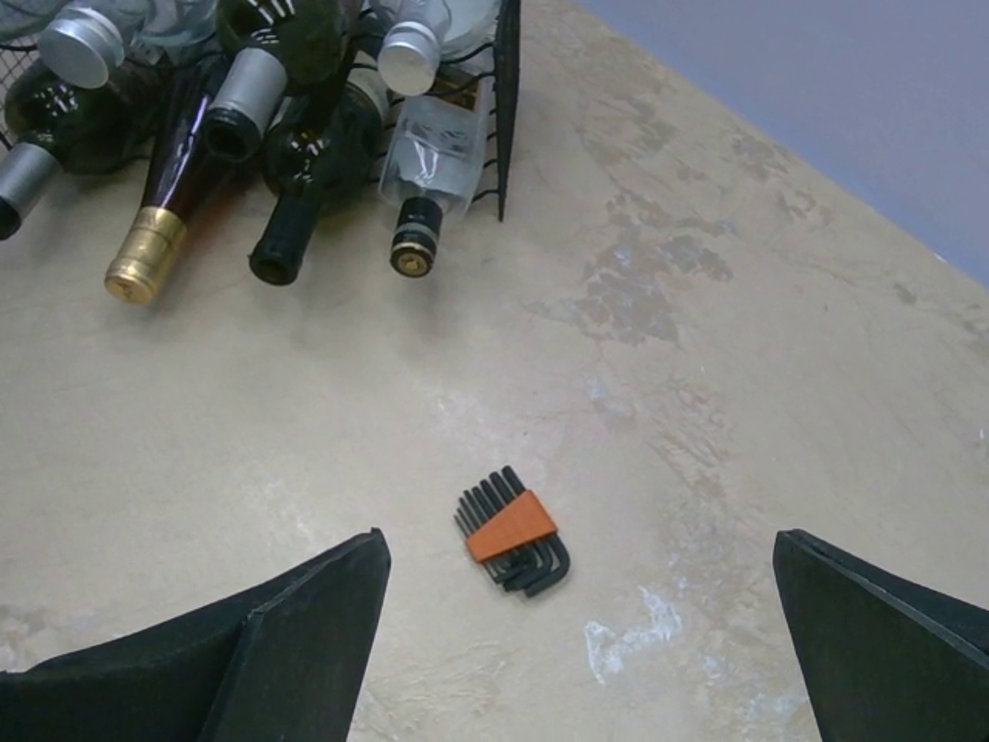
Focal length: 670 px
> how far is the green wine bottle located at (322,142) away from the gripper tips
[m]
About 0.428m.
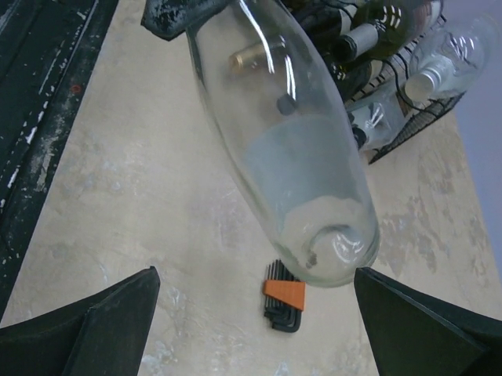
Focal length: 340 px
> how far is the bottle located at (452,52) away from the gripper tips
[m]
About 0.434m.
